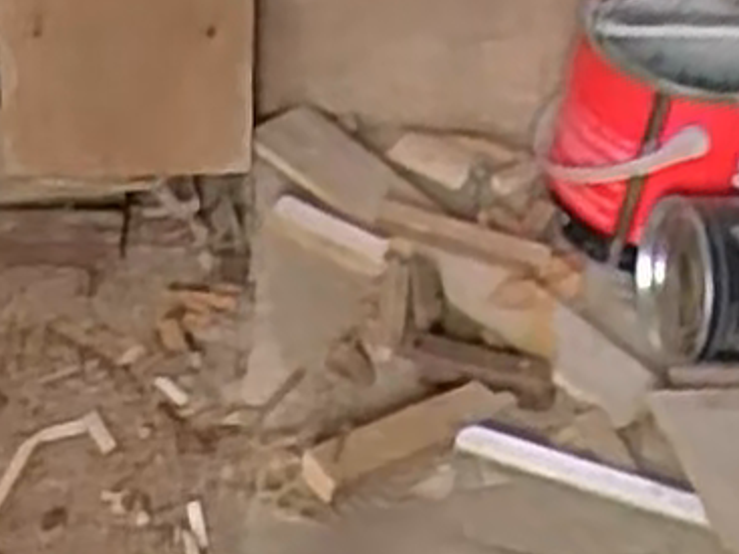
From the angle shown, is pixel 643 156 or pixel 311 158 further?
pixel 311 158

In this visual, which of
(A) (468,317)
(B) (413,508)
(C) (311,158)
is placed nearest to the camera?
(B) (413,508)

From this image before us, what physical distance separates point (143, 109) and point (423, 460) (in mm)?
327

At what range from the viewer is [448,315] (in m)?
0.994

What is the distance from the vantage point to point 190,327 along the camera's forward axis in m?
1.034

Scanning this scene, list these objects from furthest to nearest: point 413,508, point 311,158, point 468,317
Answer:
point 311,158 > point 468,317 > point 413,508

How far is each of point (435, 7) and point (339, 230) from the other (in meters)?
0.196

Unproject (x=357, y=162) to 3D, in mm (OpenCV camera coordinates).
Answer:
(-9, -85, 1122)

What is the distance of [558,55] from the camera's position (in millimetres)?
1156

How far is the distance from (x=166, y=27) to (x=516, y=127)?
0.292m

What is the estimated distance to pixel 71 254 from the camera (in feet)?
3.474

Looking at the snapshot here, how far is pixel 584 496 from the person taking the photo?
929 millimetres

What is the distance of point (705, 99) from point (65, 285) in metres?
0.450

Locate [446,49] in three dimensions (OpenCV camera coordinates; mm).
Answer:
(57, -172, 1145)

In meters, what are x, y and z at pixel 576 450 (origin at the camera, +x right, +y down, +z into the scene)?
(0.125, 0.104, 0.953)

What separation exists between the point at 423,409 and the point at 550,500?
0.297ft

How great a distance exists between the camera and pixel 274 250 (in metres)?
1.068

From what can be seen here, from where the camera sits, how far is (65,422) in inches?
38.07

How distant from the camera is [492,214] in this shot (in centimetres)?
110.1

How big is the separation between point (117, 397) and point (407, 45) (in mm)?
355

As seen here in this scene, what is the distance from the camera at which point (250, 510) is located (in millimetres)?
896

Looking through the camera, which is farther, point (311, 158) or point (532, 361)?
point (311, 158)
